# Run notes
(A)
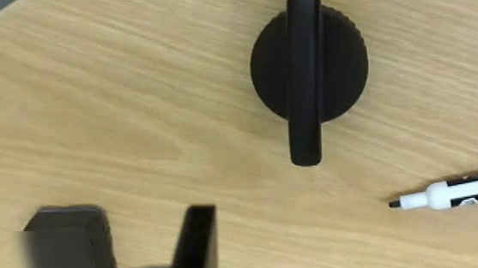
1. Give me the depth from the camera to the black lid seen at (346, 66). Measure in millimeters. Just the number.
352
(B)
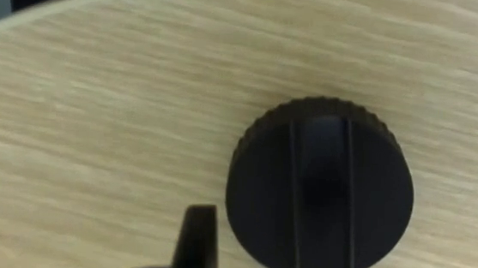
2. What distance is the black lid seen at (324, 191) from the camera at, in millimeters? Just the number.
188
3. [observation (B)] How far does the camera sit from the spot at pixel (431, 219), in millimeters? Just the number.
245
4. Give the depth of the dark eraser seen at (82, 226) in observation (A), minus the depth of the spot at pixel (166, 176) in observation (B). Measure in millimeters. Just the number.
168
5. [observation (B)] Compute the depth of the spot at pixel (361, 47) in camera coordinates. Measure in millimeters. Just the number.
221
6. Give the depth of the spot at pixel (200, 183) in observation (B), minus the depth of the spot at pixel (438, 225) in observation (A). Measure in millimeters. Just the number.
-158
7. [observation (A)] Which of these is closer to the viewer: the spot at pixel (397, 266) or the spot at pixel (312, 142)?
spot at pixel (312, 142)
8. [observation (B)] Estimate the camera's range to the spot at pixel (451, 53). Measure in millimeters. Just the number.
220
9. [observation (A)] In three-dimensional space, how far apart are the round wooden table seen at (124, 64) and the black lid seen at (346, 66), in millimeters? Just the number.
140
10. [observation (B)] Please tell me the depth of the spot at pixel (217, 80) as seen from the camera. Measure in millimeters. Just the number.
229
